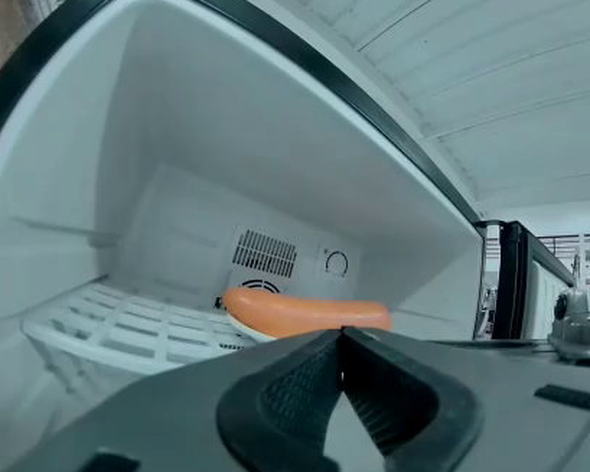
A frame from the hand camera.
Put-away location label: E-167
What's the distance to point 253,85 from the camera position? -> Its depth is about 10.6 cm.
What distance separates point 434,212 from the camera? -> 18.4 cm or so.
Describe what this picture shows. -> A gripper's dark fingers are in front of an open, white-lined fridge or freezer compartment that has a slatted white rack and a smooth orange sausage-shaped object inside.
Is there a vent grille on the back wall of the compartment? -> Yes, there is.
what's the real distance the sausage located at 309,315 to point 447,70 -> They're about 210.7 cm apart.
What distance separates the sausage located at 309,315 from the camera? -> Around 18.5 cm.
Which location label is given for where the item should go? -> E-167
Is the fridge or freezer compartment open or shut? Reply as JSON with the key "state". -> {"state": "open"}
